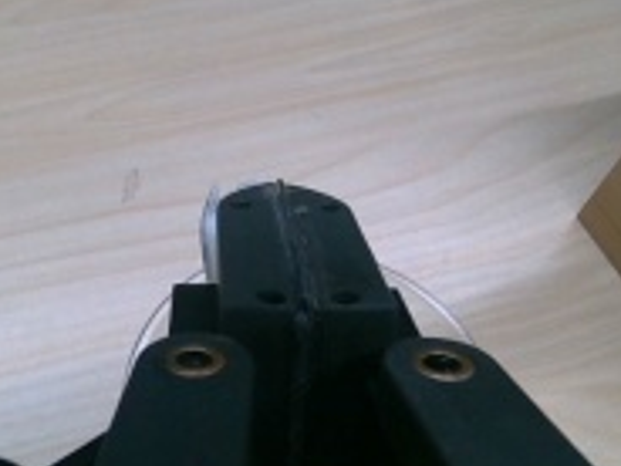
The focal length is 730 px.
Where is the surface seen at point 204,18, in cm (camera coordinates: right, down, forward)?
(-5.0, -10.1, 33.6)

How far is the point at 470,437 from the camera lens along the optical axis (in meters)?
0.066

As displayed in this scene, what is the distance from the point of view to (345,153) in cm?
30.0

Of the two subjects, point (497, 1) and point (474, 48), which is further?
point (497, 1)

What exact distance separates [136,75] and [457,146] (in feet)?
0.455

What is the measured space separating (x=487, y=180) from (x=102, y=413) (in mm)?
174

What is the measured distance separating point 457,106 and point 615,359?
0.399 feet

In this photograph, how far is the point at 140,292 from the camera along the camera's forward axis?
249mm

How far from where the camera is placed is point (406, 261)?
0.274m

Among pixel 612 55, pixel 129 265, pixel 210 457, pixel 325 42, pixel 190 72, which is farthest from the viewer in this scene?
pixel 612 55

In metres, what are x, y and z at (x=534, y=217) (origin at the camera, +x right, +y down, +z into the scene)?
(0.085, -0.006, 0.295)

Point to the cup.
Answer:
(210,227)

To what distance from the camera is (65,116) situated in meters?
0.290

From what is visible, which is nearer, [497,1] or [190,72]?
[190,72]

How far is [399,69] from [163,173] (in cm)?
12.2

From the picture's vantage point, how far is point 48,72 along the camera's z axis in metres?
0.303

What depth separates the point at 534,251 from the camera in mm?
286

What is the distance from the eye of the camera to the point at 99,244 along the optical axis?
258 mm
